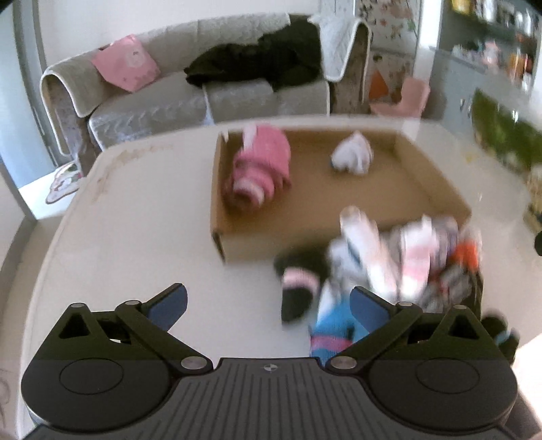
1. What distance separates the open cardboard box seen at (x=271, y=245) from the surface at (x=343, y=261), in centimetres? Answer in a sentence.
distance from the open cardboard box seen at (x=271, y=245) to the surface at (x=343, y=261) is roughly 7.4 cm
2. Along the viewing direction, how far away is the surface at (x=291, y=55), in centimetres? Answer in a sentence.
Relative to the camera, the surface at (x=291, y=55) sits at a depth of 99.9 cm.
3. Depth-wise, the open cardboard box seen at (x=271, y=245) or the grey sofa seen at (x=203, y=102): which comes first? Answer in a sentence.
Of the open cardboard box seen at (x=271, y=245) and the grey sofa seen at (x=203, y=102), the lower depth value goes to the open cardboard box.
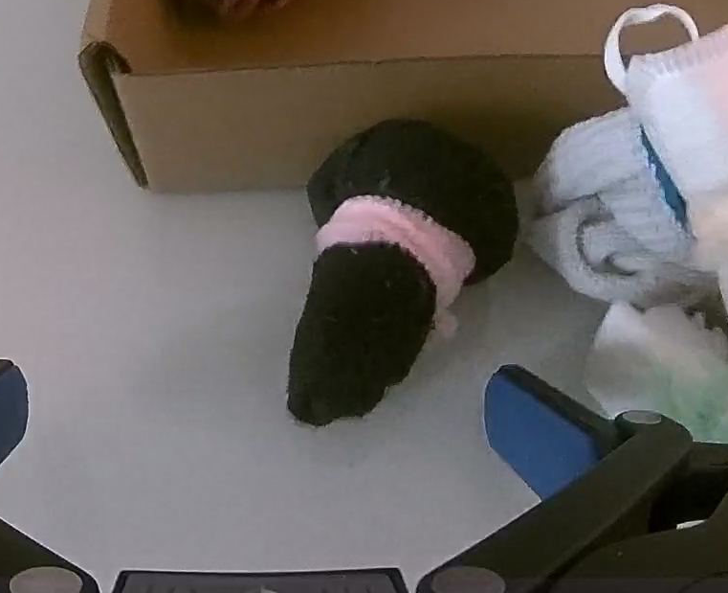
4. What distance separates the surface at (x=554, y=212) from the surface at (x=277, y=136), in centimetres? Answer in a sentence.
distance from the surface at (x=554, y=212) to the surface at (x=277, y=136) is roughly 7.2 cm
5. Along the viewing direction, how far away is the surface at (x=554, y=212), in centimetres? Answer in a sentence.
Relative to the camera, the surface at (x=554, y=212) sits at a depth of 16.5 cm.
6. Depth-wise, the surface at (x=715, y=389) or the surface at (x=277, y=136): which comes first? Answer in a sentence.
Of the surface at (x=715, y=389) and the surface at (x=277, y=136), the lower depth value goes to the surface at (x=715, y=389).
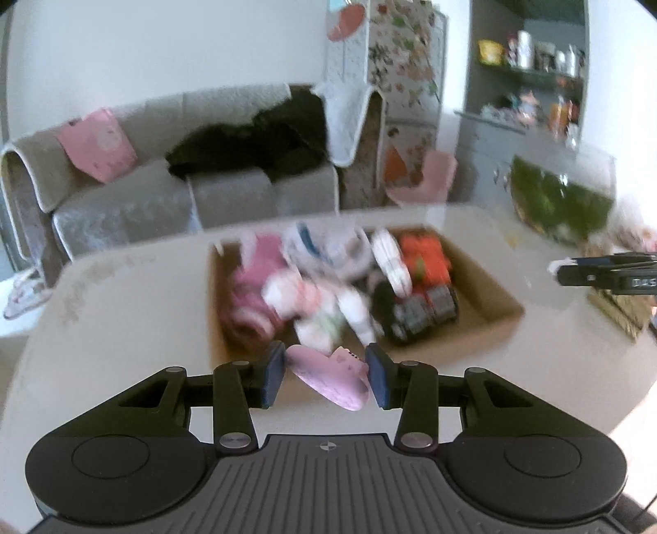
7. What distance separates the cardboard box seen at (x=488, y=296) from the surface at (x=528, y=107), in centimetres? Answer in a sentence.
distance from the cardboard box seen at (x=488, y=296) to the surface at (x=528, y=107) is roughly 118.6 cm
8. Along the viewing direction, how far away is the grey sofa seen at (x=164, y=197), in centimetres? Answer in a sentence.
Relative to the camera, the grey sofa seen at (x=164, y=197) sits at a depth of 97.2 cm.
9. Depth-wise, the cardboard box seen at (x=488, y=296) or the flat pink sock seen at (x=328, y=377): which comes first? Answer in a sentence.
Of the cardboard box seen at (x=488, y=296) and the flat pink sock seen at (x=328, y=377), the lower depth value goes to the flat pink sock.
